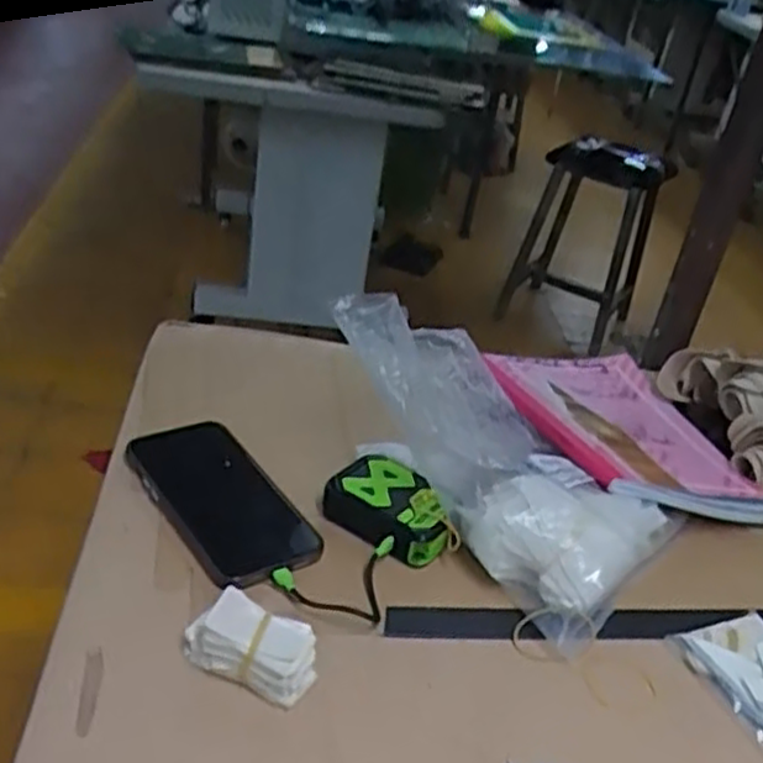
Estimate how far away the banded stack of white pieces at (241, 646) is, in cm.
51.1
